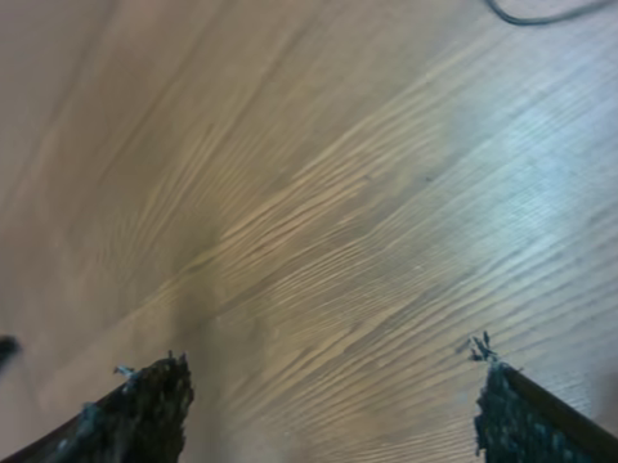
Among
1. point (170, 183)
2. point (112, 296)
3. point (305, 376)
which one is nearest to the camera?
point (305, 376)

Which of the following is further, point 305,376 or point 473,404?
point 305,376

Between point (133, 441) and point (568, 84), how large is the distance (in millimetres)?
324

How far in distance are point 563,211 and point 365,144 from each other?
175mm

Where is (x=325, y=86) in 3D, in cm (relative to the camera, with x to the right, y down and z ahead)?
(1.6, -13.9, 40.0)

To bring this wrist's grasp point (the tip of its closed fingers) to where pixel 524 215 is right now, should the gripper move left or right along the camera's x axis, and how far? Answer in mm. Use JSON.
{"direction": "right", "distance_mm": 157}

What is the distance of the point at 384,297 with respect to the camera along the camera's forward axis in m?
0.392

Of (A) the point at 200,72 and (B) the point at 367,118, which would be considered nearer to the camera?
(B) the point at 367,118

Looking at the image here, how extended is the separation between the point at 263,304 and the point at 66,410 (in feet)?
2.189

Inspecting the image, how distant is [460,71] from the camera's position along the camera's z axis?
320 millimetres

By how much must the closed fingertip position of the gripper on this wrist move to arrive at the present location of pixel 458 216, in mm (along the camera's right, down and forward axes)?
(117, -47, 242)

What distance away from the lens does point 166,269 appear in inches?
23.78

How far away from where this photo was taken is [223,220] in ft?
1.695

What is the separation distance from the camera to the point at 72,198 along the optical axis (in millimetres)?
750

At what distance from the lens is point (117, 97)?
2.037 feet

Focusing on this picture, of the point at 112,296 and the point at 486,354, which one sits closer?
the point at 486,354

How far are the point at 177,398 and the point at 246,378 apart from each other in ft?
1.536

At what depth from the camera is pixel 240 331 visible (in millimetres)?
525

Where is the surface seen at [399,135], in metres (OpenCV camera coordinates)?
(0.080, -0.084, 0.360)

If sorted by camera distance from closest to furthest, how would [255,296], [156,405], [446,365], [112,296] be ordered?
[156,405], [446,365], [255,296], [112,296]

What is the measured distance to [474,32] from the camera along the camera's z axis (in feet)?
1.015

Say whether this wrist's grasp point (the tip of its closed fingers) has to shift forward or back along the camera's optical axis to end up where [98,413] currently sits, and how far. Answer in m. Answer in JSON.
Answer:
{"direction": "back", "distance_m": 0.027}

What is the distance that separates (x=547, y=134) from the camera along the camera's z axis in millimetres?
288

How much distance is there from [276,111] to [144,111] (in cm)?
24.1

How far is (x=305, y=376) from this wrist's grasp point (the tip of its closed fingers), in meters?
0.395

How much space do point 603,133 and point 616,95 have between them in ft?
0.081

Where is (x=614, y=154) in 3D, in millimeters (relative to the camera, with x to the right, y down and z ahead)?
(207, -52, 265)
